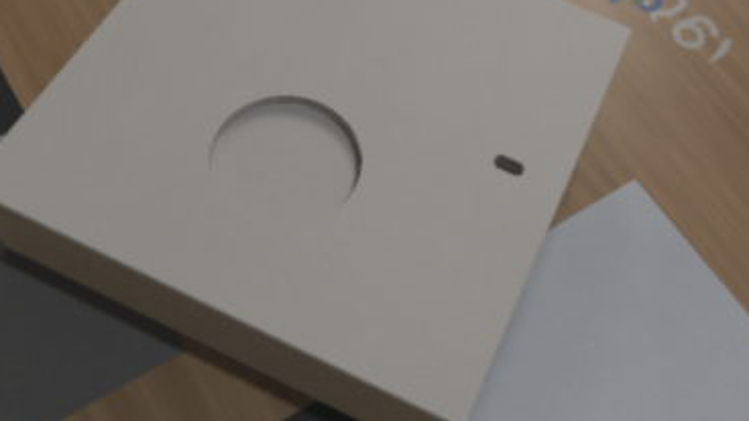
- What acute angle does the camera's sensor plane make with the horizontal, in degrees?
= 27
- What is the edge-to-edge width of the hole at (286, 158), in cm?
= 4.2
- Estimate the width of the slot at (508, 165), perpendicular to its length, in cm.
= 0.5
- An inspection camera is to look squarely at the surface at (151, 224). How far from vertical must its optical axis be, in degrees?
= 0
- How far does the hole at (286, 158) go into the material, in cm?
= 0.4
